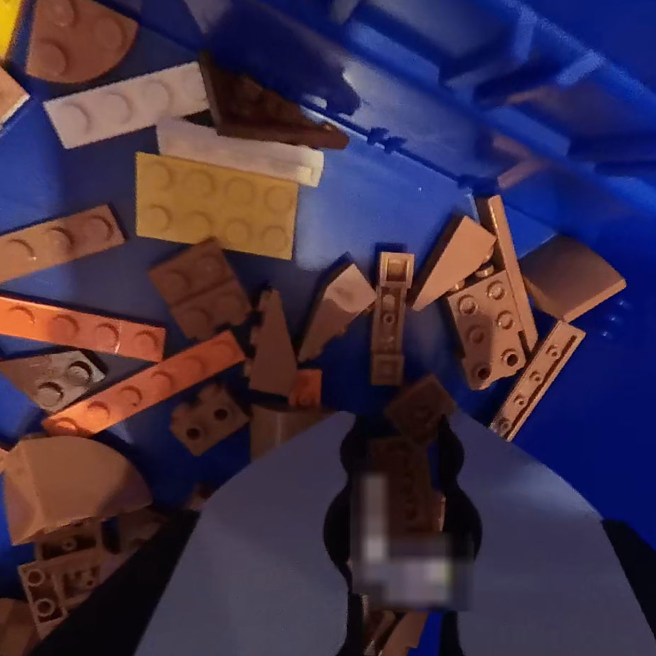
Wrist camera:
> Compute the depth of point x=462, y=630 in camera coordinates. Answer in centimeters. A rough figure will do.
Point x=462, y=630 sits about 7 cm away.
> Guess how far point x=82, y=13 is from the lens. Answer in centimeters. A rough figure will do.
Estimated at 13 cm.
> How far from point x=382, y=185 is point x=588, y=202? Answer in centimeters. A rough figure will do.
~5 cm
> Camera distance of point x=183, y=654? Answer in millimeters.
67 mm from the camera.
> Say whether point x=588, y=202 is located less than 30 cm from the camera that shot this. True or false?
true
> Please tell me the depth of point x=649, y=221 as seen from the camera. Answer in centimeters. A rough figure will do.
About 11 cm.
